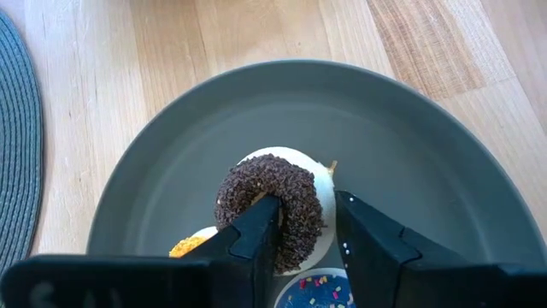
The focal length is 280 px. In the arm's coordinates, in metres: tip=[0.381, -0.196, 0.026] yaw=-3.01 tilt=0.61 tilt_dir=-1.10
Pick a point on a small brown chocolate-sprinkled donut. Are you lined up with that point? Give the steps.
Small brown chocolate-sprinkled donut: at (301, 204)
Going straight down, the gripper lands at: (301, 203)
Offset right in the image ~ 0.001 m
Offset up in the image ~ -0.001 m
Image right, in the arm's axes = (cos(yaw), sin(yaw)) = (cos(-3.01), sin(-3.01)) = (-0.991, -0.131)
Image up, in the arm's axes = (-sin(yaw), cos(yaw)) = (0.131, -0.991)
Move = offset right * image right + offset up * image up = 0.001 * (-0.991, -0.131) + (-0.001) * (0.131, -0.991) = (-0.001, 0.001) m
New position = tip + move = (0.381, -0.196) + (-0.001, 0.001) = (0.380, -0.195) m
Length of the move = sqrt((-0.001)**2 + 0.001**2) = 0.001 m
Lined up (within 0.02 m)? 0.001 < 0.02, so yes
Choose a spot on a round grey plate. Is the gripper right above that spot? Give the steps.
Round grey plate: at (410, 154)
Going straight down, the gripper lands at: (301, 203)
Offset right in the image ~ 0.051 m
Offset up in the image ~ 0.025 m
Image right, in the arm's axes = (cos(yaw), sin(yaw)) = (cos(-3.01), sin(-3.01)) = (-0.991, -0.131)
Image up, in the arm's axes = (-sin(yaw), cos(yaw)) = (0.131, -0.991)
Move = offset right * image right + offset up * image up = 0.051 * (-0.991, -0.131) + 0.025 * (0.131, -0.991) = (-0.047, -0.031) m
New position = tip + move = (0.381, -0.196) + (-0.047, -0.031) = (0.334, -0.227) m
Length of the move = sqrt((-0.047)**2 + (-0.031)**2) = 0.056 m
Lined up (within 0.02 m)? 0.056 >= 0.02, so no
